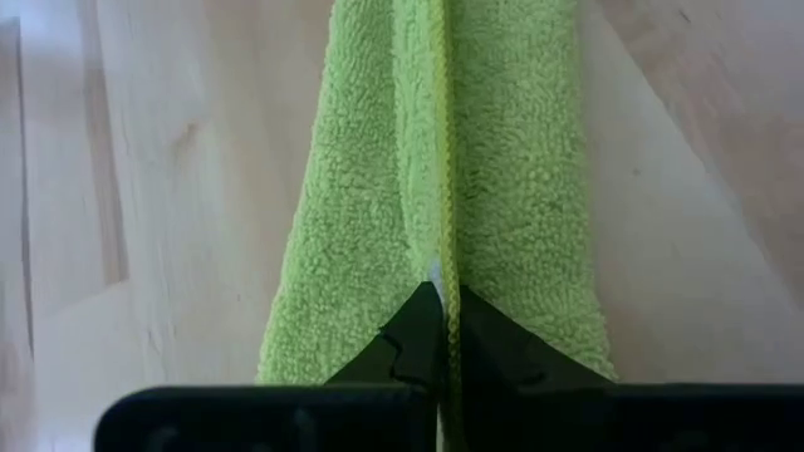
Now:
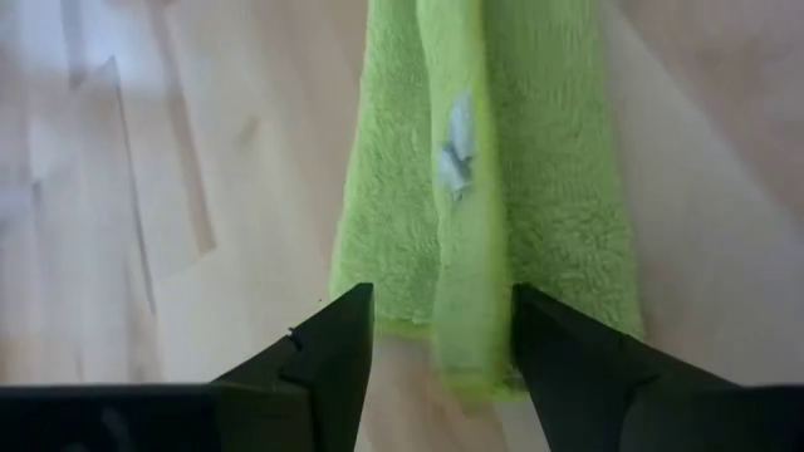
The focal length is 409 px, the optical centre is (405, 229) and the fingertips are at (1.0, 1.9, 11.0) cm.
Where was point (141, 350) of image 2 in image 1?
[6, 402]
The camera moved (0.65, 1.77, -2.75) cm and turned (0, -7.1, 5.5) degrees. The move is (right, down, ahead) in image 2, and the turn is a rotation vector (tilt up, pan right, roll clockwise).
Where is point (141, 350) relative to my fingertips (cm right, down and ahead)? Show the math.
Same point in image 1: (6, 402)
Lens distortion: small
Corrected for the turn = (6, 402) rotated by (0, 7.1, -5.5) degrees = (110, 416)
Shift in y = 416 − 350 = 66 px
Pixels from centre = 416 − 229 = 187 px
Depth = (focal length × move down − pixels from centre × move ahead) ÷ shift = (409 × 1.77 − 187 × (-2.75)) ÷ 66 = (723.93 − (-514.25)) ÷ 66 = 1238.18 ÷ 66 = 18.8 cm
Right of the camera ≈ -12.3 cm
Down from the camera ≈ 5.7 cm
Offset = (right, down, depth) − fingertips = (-12.3, 5.7, 18.8) − (1.0, 1.9, 11.0) = (-13.3, 3.8, 7.8) cm
Between the fingers? no
